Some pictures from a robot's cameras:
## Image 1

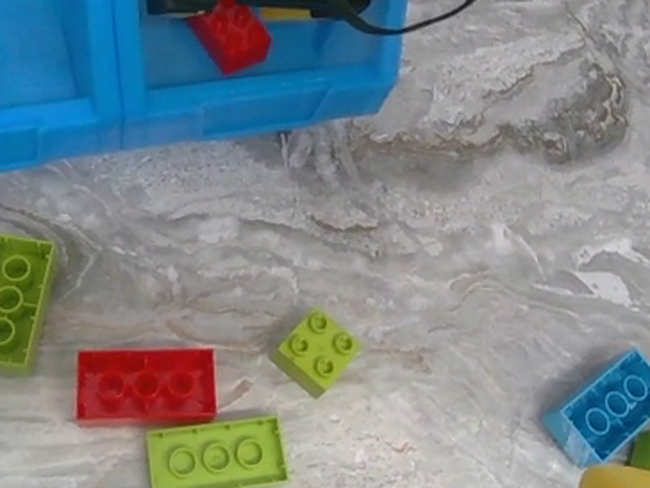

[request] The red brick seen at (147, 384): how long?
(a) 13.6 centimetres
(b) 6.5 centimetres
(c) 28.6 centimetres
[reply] (b)
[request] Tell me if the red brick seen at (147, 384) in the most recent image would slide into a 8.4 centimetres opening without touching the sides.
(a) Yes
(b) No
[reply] (a)
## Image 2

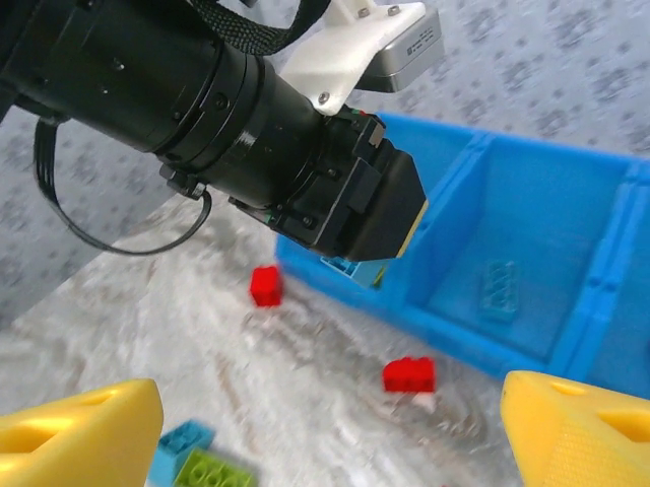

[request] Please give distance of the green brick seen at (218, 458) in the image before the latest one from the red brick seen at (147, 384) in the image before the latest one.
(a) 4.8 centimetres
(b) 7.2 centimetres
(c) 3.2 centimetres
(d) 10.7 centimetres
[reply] (a)
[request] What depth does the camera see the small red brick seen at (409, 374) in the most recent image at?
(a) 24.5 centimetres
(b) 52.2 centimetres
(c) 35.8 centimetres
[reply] (c)
